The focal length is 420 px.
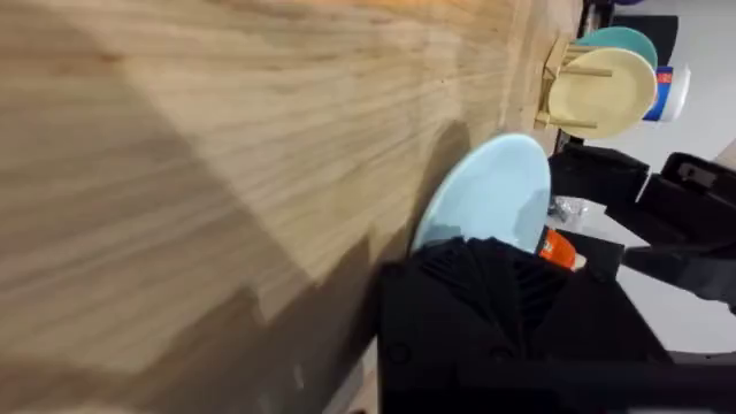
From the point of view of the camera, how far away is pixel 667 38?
1126 mm

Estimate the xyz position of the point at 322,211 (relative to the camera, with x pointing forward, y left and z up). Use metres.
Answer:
(0.110, 0.011, 0.000)

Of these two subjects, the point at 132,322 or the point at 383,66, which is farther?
the point at 383,66

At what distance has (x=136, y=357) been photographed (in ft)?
0.220

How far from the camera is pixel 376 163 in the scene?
0.135 m

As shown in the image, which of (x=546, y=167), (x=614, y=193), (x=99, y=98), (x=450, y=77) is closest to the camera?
(x=99, y=98)

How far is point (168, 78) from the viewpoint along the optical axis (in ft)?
0.200

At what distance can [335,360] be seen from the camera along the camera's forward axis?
0.139m

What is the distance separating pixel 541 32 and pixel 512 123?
0.372ft

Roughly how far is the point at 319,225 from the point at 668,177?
338 millimetres

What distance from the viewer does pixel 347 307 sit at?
0.458 ft

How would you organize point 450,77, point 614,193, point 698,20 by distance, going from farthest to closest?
point 698,20, point 614,193, point 450,77

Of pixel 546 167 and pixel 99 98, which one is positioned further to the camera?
pixel 546 167

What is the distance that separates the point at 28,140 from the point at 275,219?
50mm

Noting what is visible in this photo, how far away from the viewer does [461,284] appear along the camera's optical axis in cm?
15.0

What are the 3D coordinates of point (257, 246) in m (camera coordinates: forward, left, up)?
(0.088, 0.023, -0.007)

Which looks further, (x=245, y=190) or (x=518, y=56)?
(x=518, y=56)

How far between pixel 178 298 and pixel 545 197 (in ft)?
0.651

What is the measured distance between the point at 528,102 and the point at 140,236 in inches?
18.04

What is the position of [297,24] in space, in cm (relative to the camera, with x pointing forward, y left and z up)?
(8.5, 1.4, 3.8)

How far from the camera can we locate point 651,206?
0.327 metres

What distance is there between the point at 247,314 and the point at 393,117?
0.263 feet

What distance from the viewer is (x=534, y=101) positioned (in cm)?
48.6
